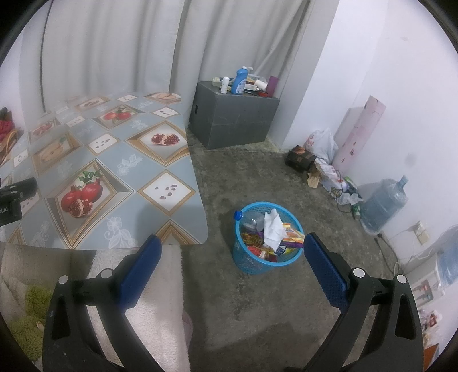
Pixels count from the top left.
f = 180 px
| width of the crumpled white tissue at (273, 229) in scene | 6.4 centimetres |
